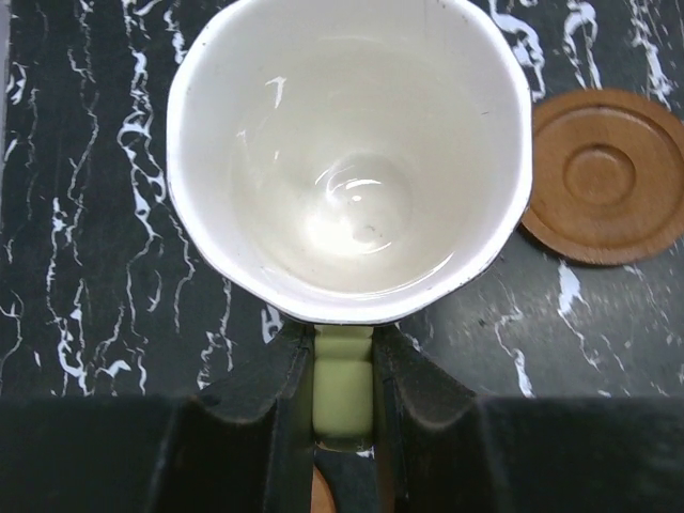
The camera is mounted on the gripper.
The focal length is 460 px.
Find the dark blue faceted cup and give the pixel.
not found
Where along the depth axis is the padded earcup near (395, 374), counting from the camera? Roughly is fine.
not in frame
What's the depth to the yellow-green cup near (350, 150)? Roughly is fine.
around 13 cm
